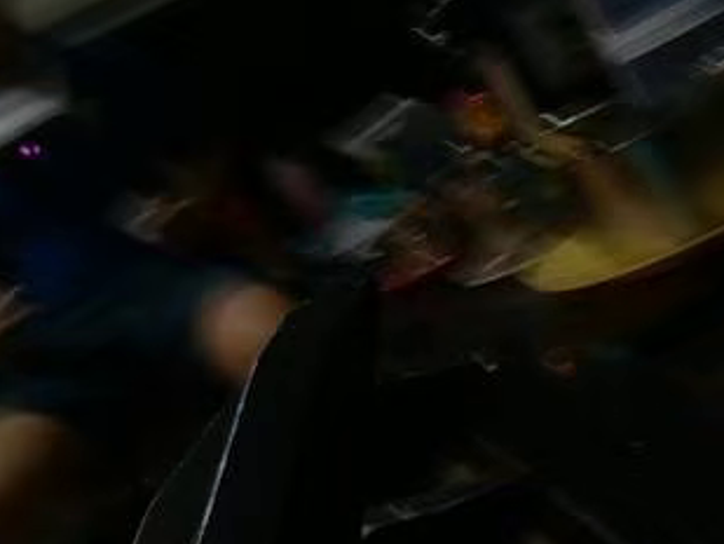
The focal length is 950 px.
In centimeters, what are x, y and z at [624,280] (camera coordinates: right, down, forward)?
(13.6, 0.4, 48.5)

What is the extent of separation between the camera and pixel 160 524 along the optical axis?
0.08 metres

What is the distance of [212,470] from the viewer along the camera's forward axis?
0.260 feet

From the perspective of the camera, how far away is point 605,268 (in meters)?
0.50

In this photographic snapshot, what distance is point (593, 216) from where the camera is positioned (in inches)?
20.34

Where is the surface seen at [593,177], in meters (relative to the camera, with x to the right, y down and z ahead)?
(0.124, -0.051, 0.500)

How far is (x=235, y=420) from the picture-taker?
0.274ft

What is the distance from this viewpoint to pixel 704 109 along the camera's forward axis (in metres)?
0.46

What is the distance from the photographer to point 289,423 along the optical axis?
8.2 cm

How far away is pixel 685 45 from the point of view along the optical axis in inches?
29.71

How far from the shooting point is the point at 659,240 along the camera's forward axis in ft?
1.56

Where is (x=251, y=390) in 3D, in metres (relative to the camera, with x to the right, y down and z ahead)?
(-0.009, 0.010, 0.087)
